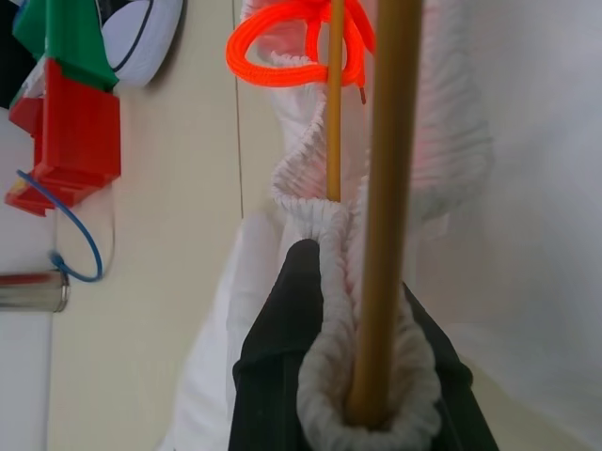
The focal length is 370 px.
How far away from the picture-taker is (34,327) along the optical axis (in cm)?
50.0

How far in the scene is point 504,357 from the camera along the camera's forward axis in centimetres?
15.3

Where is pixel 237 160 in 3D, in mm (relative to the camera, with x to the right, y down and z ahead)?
(-47, -50, 278)

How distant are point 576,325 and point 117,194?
16.47 inches

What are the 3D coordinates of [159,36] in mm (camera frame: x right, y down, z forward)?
(-124, -170, 324)

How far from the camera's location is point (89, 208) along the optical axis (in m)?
0.457

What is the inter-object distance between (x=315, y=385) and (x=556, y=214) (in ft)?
0.443

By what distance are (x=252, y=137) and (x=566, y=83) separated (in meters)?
0.188

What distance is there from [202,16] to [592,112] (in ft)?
0.998

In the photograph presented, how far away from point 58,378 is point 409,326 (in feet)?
1.879

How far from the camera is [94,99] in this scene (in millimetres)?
400

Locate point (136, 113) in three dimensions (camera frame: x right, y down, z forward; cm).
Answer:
(-17.4, -12.2, 39.2)

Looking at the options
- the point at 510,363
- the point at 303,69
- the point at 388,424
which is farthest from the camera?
the point at 510,363

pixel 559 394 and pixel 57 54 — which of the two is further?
pixel 57 54

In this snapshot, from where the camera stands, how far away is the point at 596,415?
0.438ft

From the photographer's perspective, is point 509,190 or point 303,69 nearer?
point 303,69

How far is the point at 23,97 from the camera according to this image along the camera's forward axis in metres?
0.409

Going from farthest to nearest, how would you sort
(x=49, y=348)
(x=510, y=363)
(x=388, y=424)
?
1. (x=49, y=348)
2. (x=510, y=363)
3. (x=388, y=424)

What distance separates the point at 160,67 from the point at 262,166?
195 mm

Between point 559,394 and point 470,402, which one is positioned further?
point 559,394

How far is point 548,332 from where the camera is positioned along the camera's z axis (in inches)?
5.66

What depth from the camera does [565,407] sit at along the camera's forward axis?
139 millimetres

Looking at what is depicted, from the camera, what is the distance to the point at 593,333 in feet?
0.446
